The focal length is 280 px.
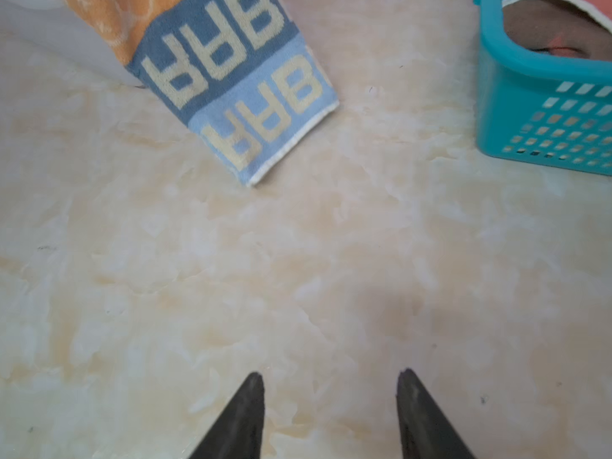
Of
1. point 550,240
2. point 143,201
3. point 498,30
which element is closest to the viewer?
point 498,30

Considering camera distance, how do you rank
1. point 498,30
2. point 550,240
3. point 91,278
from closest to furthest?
1. point 498,30
2. point 550,240
3. point 91,278

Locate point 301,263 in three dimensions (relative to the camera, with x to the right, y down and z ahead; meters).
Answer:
(-0.003, 0.024, 0.222)

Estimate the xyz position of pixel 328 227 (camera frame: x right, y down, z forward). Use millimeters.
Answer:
(19, -2, 232)

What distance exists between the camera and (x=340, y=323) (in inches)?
7.86

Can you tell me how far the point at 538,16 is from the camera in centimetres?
25.6

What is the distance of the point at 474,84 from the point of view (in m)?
0.278

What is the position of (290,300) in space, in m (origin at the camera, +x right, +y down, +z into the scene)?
(-0.010, 0.049, 0.211)

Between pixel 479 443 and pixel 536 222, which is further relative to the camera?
pixel 536 222

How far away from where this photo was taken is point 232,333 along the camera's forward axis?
8.15 inches

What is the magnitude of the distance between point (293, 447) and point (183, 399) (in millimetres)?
77

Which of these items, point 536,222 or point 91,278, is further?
point 91,278

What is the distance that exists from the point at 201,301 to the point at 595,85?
0.281 meters

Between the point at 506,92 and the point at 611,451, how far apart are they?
8.18 inches

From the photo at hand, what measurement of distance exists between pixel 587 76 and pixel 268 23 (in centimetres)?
21.8

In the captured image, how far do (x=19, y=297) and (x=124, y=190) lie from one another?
0.106 m

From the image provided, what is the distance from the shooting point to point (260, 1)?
224 mm

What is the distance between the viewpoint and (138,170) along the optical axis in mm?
282

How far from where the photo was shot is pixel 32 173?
298 mm

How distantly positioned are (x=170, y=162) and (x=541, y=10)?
0.384 m

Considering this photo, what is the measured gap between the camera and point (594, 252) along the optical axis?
19.4 centimetres

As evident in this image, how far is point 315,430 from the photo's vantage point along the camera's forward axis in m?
0.176

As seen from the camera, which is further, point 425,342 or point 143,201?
point 143,201
